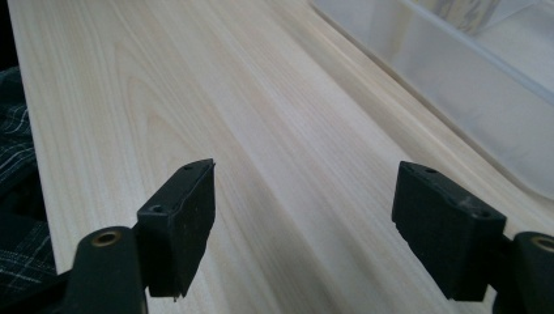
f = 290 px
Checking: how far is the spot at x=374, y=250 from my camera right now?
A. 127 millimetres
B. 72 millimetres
A. 127 millimetres
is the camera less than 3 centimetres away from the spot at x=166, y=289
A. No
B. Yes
A. No
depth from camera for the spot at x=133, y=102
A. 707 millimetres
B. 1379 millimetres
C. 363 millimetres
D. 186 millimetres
D. 186 millimetres
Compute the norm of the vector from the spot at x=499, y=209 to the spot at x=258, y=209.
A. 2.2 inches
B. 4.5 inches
B. 4.5 inches
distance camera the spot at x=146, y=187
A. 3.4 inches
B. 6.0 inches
B. 6.0 inches
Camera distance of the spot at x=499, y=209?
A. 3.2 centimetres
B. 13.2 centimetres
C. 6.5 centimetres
B. 13.2 centimetres
